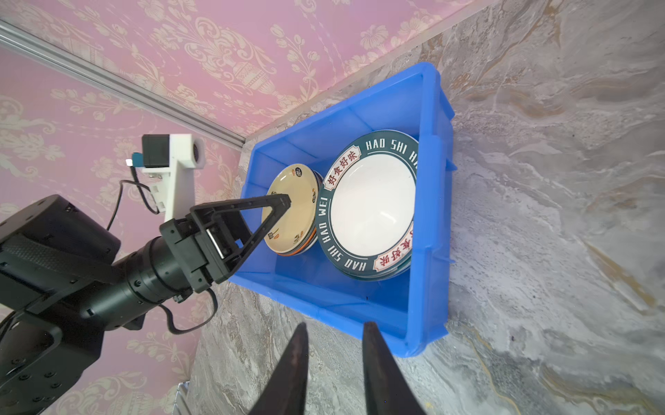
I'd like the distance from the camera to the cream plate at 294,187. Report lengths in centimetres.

roughly 44 centimetres

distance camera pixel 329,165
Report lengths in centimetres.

roughly 44 centimetres

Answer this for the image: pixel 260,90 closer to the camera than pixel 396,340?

no

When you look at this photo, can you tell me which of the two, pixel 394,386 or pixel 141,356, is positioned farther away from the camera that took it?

pixel 141,356

